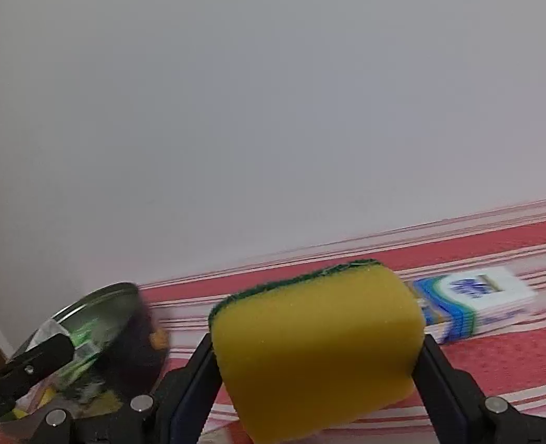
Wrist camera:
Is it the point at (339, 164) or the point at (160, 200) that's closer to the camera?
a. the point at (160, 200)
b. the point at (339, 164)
b
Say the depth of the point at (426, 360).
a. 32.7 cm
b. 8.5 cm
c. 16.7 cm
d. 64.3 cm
b
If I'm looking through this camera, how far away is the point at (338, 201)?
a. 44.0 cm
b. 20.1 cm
a
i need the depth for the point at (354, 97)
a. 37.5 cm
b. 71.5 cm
a
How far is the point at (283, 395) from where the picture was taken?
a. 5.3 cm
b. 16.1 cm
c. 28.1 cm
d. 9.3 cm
d
